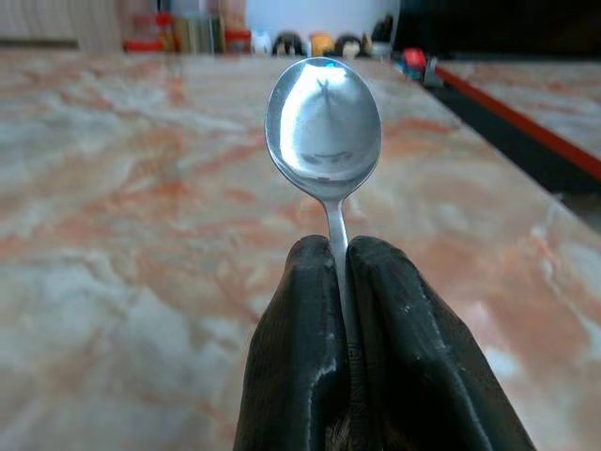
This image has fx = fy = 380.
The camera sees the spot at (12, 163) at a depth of 320 millimeters.
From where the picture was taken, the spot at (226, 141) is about 374 millimeters away.
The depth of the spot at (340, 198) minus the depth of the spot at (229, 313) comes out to -70 millimeters.
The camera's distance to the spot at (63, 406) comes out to 150 millimeters.
